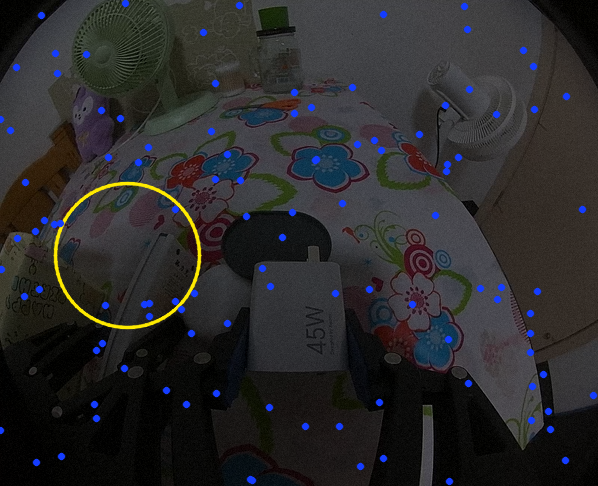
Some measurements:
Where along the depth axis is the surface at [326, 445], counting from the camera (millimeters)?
101
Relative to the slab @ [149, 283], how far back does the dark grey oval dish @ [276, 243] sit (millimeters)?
38
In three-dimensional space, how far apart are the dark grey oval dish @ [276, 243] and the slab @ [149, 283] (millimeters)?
88
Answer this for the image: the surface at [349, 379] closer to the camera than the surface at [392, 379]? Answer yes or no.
No
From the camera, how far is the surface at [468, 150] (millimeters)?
425
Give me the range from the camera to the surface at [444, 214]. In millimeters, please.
180
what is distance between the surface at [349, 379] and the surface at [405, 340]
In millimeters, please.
44
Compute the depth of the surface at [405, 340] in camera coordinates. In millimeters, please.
131
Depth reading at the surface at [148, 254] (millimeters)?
129
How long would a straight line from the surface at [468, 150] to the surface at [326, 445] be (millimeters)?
657
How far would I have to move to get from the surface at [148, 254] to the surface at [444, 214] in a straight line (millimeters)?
243
